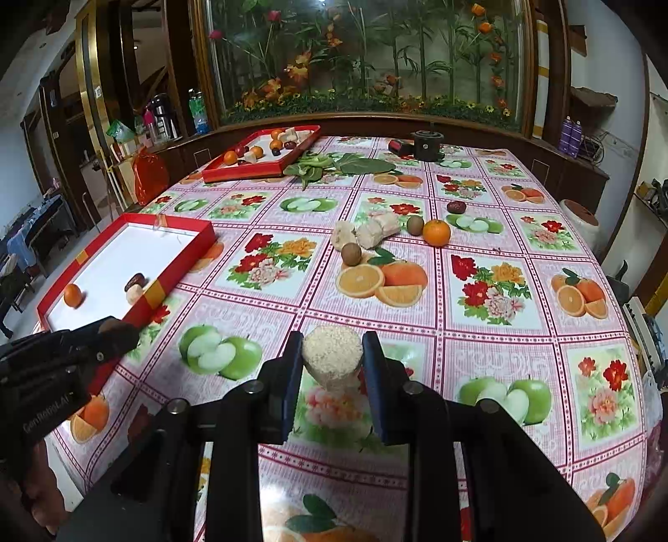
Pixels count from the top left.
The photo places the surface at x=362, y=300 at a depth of 0.233m.
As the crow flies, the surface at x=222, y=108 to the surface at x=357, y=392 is 1.685m.
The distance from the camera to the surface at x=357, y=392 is 0.171m.
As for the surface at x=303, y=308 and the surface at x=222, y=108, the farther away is the surface at x=222, y=108.
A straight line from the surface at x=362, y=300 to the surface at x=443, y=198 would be 0.245m long.
